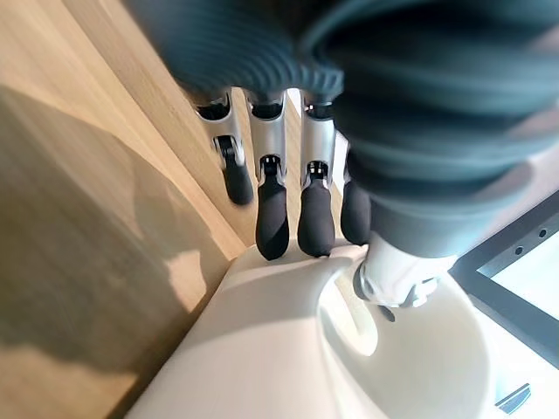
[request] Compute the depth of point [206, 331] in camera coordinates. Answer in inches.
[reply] about 3.8 inches
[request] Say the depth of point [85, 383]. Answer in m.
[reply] about 0.064 meters
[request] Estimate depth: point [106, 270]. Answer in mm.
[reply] about 77 millimeters
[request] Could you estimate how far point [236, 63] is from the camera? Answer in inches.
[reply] about 2.6 inches
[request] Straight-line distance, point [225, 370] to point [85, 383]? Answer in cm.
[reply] about 3.5 centimeters
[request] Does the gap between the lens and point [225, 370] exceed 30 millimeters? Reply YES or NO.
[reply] YES
